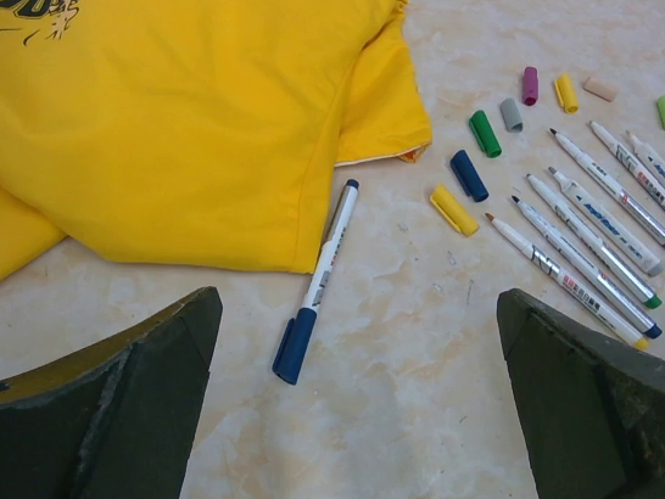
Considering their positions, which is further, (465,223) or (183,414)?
(465,223)

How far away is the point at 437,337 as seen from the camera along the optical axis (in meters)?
0.28

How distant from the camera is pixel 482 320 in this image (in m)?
0.30

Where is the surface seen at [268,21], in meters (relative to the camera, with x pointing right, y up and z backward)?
(-0.043, 0.152, -0.315)

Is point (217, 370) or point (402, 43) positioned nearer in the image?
point (217, 370)

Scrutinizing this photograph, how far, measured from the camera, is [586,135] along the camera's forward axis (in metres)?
0.41

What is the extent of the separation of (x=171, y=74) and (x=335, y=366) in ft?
0.62

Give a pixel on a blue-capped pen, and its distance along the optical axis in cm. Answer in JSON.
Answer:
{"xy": [323, 258], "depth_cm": 28.7}

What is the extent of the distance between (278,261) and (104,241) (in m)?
0.09

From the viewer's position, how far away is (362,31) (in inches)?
14.10

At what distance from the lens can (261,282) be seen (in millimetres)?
282

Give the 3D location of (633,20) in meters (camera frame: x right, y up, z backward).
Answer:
(0.353, 0.269, -0.529)

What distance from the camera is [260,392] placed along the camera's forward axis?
0.825ft

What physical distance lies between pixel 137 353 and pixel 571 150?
0.39m

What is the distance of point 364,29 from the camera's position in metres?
0.36

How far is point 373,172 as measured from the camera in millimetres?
339

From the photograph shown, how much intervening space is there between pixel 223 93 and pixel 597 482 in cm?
26.8

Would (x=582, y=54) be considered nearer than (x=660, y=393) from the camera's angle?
No
